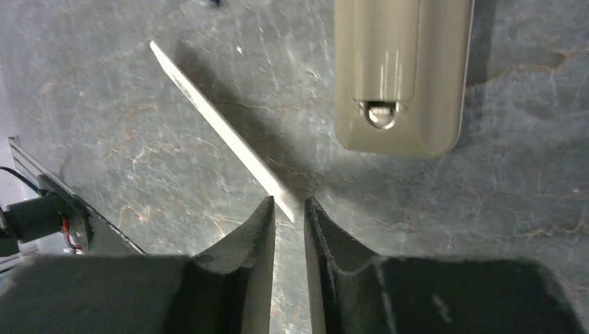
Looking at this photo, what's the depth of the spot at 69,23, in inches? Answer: 12.3 inches.
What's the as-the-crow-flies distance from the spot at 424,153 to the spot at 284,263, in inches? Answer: 4.9 inches.
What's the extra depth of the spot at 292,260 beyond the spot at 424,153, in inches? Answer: 3.3 inches.
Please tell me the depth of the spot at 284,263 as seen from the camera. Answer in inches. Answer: 7.8 inches.
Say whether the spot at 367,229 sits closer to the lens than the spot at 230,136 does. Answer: Yes.
